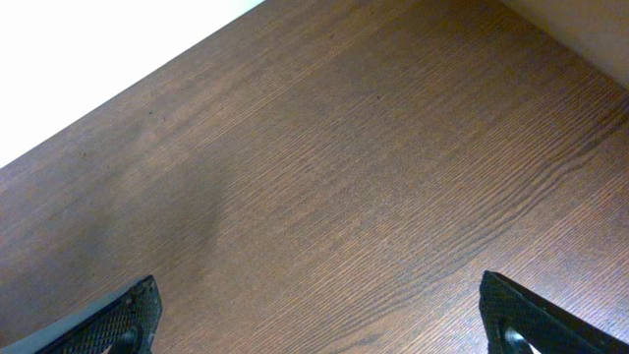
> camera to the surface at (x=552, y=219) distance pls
roughly 30.1 cm
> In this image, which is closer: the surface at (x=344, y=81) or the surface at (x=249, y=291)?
the surface at (x=249, y=291)
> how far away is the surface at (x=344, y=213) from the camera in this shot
roughly 32.8 cm
